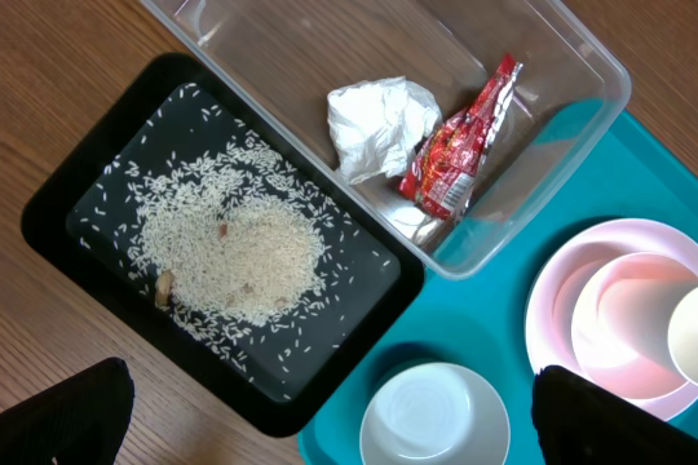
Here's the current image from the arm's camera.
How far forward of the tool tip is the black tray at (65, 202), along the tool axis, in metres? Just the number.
0.245
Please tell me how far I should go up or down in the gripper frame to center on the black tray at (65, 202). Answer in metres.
down by 0.054
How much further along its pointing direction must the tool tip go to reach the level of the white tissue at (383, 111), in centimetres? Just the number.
24.7
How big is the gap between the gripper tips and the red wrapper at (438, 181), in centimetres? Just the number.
25.7
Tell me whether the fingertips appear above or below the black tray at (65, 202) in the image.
below
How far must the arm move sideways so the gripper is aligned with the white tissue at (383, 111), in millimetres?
right by 35
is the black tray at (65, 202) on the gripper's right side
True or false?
false
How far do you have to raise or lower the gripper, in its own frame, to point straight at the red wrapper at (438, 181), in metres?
down by 0.035
